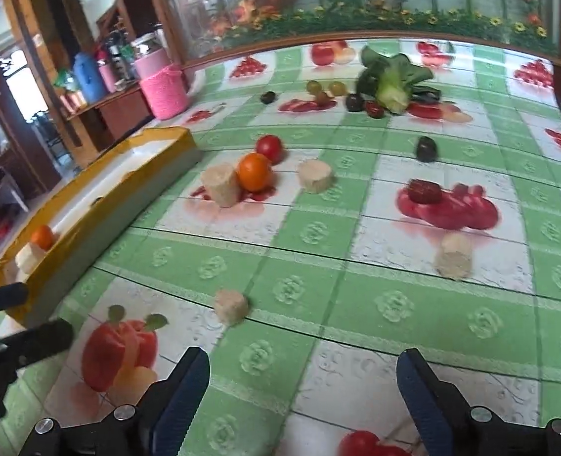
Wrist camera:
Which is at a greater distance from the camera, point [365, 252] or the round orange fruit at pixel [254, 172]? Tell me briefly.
Probably the round orange fruit at pixel [254, 172].
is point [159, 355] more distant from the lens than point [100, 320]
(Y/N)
N
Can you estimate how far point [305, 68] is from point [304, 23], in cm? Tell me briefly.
82 centimeters or so.
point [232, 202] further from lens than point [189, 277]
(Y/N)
Y
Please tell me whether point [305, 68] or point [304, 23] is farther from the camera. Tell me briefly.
Point [304, 23] is more distant.
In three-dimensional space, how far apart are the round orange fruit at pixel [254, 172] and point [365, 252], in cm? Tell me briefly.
Roughly 12 centimeters in a straight line.
